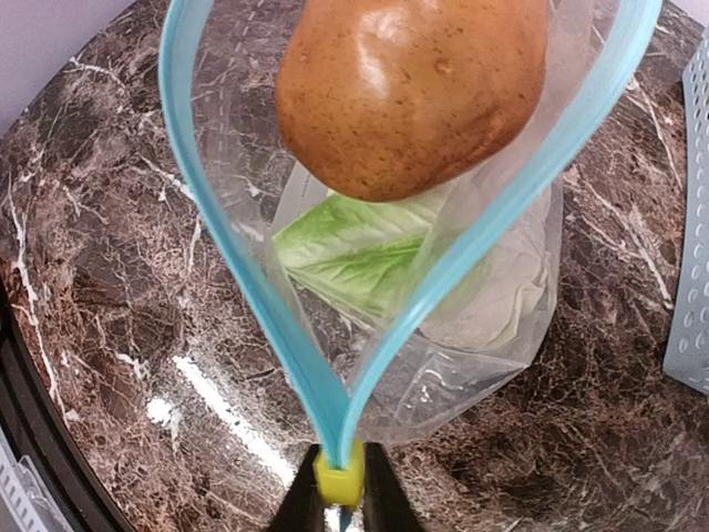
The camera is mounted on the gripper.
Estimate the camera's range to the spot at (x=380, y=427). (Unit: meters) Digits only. 0.184
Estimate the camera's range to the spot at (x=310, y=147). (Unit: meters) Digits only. 0.084
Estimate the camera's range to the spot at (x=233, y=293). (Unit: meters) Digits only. 0.216
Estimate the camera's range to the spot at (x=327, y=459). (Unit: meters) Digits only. 0.079
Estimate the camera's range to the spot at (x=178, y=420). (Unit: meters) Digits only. 0.199
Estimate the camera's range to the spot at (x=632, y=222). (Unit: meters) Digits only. 0.193
